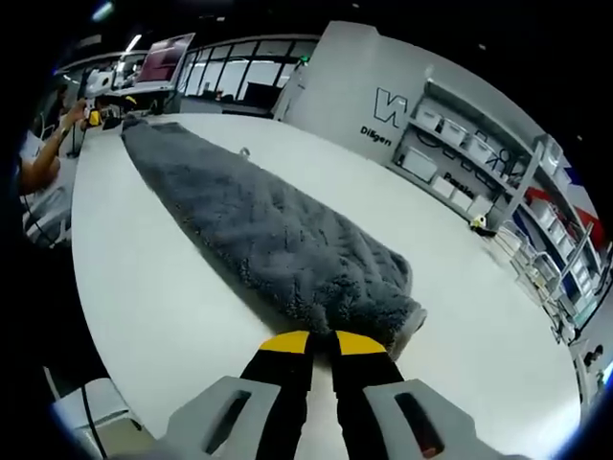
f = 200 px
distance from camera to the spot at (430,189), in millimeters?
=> 1894 mm
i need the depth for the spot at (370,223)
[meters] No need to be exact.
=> 0.32 m
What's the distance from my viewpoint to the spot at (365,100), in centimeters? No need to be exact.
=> 224 cm
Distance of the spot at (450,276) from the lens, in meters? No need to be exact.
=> 0.28 m
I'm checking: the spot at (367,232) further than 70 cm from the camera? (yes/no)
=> no
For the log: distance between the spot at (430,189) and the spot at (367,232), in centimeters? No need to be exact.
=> 205 cm
